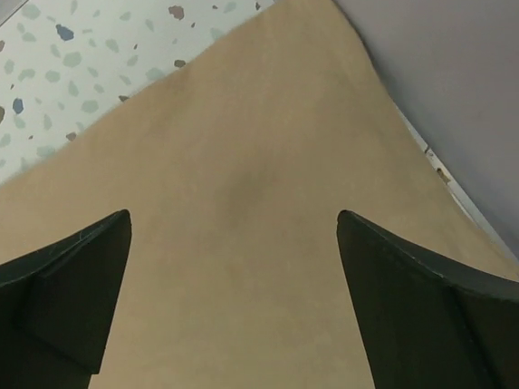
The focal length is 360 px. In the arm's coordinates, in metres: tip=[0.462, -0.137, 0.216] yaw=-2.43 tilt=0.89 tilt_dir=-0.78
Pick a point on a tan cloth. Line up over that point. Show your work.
Tan cloth: at (234, 161)
Going straight down, the gripper lands at: (255, 196)
Error right in the image ≈ -0.021 m
Error up in the image ≈ 0.034 m
Image right, in the arm's axes = (cos(yaw), sin(yaw)) = (cos(-2.43), sin(-2.43)) = (-0.757, -0.653)
Image up, in the arm's axes = (-sin(yaw), cos(yaw)) = (0.653, -0.757)
Move = error right × image right + error up × image up = -0.021 × (-0.757, -0.653) + 0.034 × (0.653, -0.757) = (0.038, -0.012) m
Target = tip + move = (0.462, -0.137) + (0.038, -0.012) = (0.500, -0.149) m
Distance to move = √(0.038² + (-0.012)²) = 0.040 m
Lined up before the move (within 0.02 m)? 0.040 ≥ 0.02, so no
